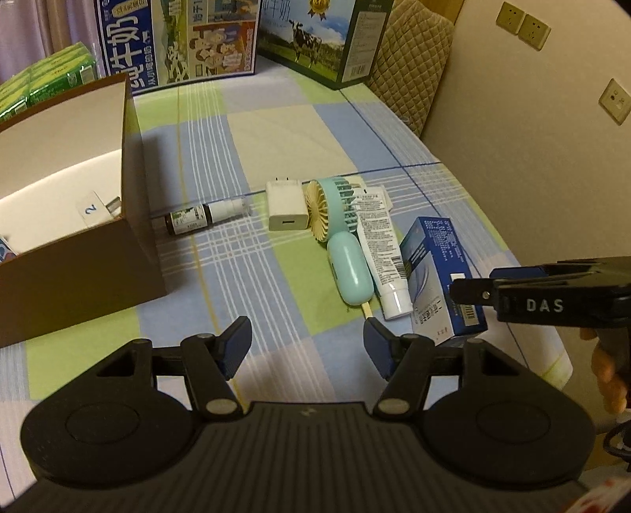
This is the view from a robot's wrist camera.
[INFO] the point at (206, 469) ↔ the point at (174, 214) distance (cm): 27.4
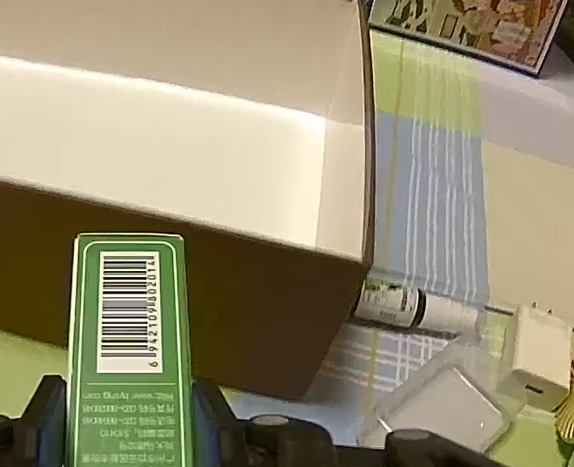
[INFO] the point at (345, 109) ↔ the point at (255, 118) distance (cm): 10.1
